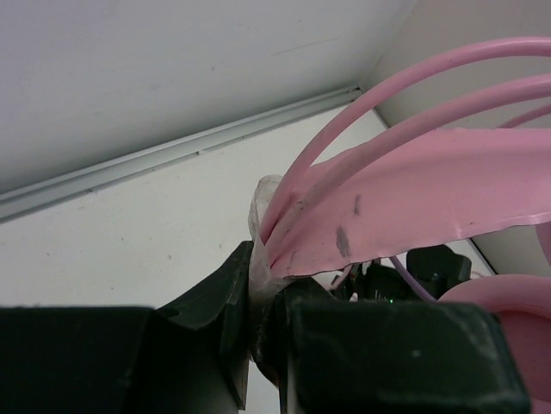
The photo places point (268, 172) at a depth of 708 millimeters.
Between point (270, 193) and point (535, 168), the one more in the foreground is point (535, 168).
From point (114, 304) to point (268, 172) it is 376 millimeters.
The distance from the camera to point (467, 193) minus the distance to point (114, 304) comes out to -427 millimeters.
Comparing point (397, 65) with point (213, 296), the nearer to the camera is point (213, 296).
